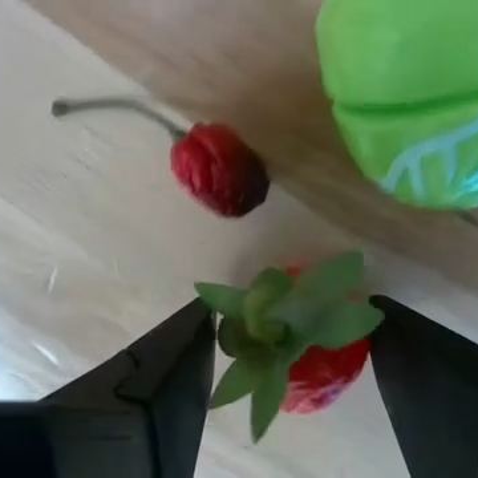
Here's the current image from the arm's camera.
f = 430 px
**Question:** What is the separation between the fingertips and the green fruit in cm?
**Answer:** Something like 6.5 cm.

